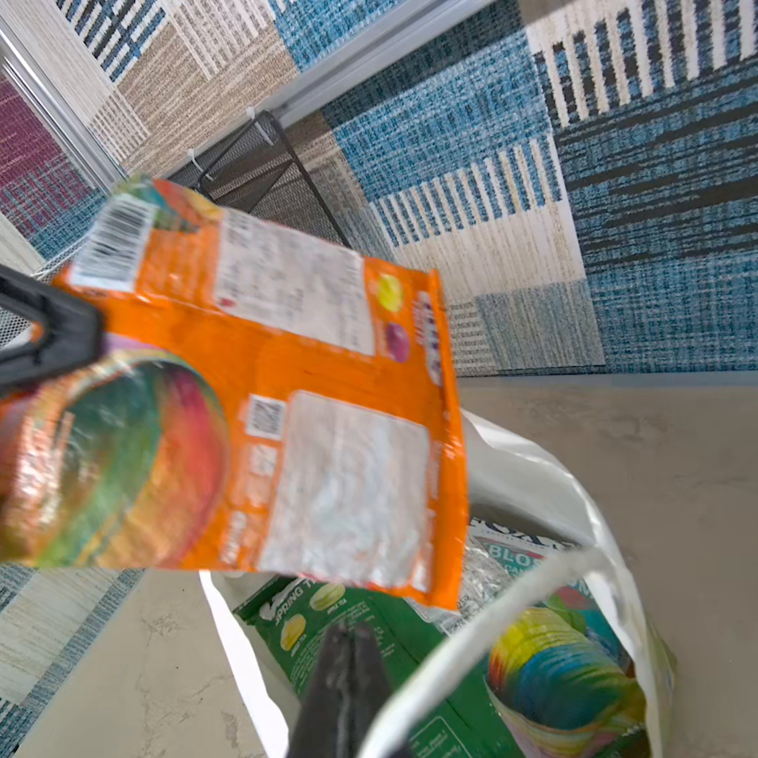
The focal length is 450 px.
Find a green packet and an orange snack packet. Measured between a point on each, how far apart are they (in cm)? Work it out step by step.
Green packet: pixel (463, 748), depth ≈ 17.6 cm
Orange snack packet: pixel (254, 439), depth ≈ 13.6 cm
Offset in the image plane ≈ 13.7 cm
Depth offset = 17.6 − 13.6 = 4.0 cm
Straight-line distance = √(offset in the image plane² + depth offset²) = √(13.7² + 4.0²) = 14.3 cm
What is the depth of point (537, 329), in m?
0.546
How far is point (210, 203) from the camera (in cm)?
17.0
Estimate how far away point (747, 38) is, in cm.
30.3
